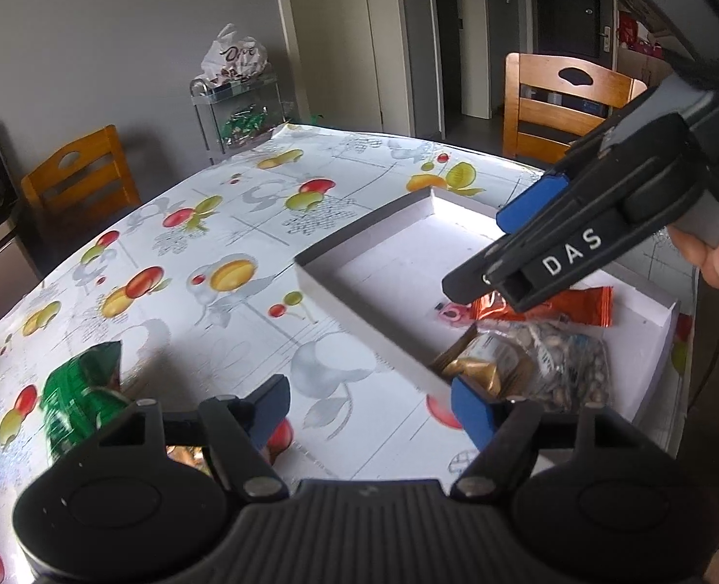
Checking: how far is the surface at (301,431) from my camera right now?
24.1 centimetres
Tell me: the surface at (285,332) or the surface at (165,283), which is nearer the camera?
the surface at (285,332)
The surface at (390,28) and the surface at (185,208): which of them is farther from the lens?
the surface at (390,28)
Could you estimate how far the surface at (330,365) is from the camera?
28.2 centimetres
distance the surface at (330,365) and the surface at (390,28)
249.0 centimetres
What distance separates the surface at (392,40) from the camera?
201.2 centimetres
